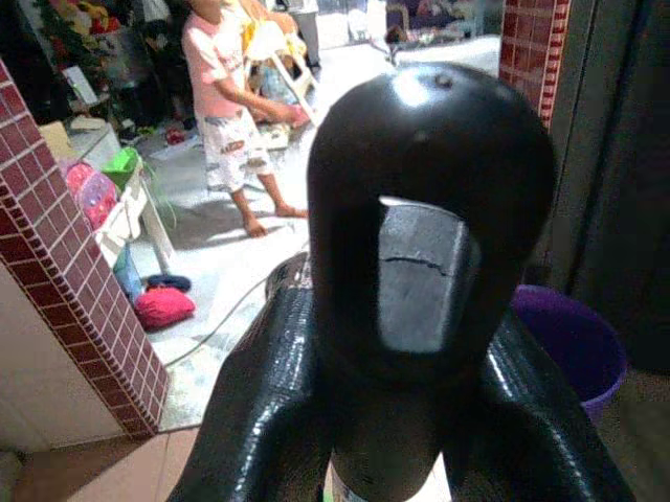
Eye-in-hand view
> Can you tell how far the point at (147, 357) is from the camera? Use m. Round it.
1.03 m from the camera.
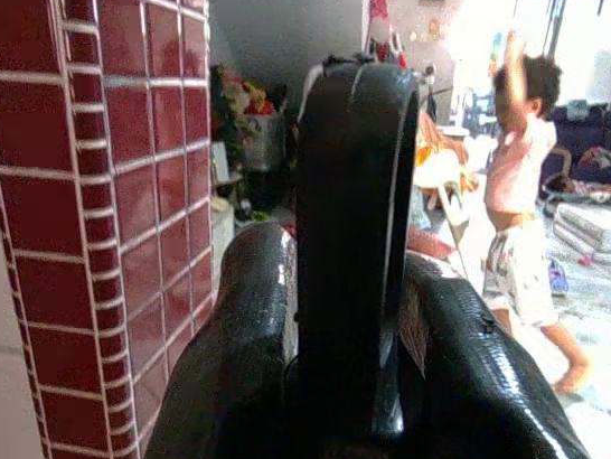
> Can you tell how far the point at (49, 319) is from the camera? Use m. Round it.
0.27 m from the camera.
